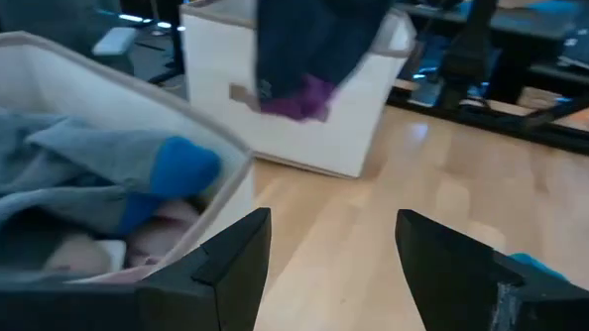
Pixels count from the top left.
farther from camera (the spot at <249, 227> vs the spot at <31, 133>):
the spot at <31, 133>
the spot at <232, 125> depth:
50.9 centimetres
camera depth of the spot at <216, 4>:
50.9 centimetres
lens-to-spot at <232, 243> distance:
7.8 centimetres
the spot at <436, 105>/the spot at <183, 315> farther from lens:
the spot at <436, 105>
